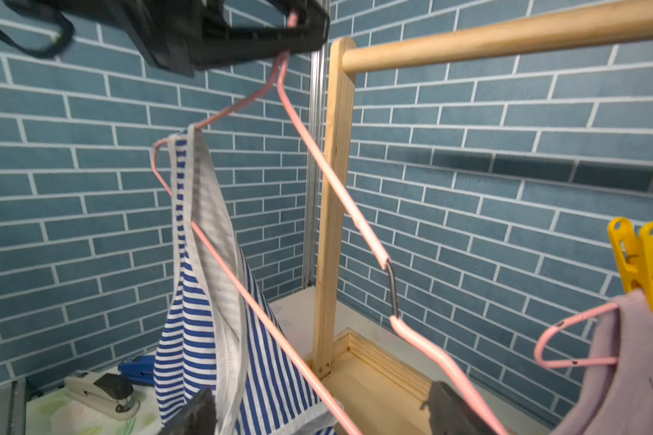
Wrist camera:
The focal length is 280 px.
### Compared with the jaws, is the clamped yellow pin seen at (640, 252) on the left or the right?
right

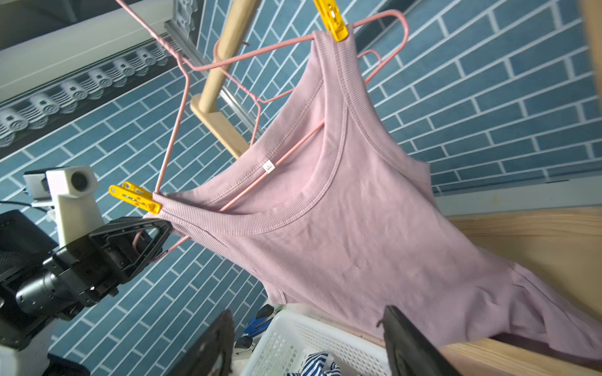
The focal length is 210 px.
### Compared with the jaws, is the yellow plastic clothespin seen at (337, 21) on the left or the right?
right

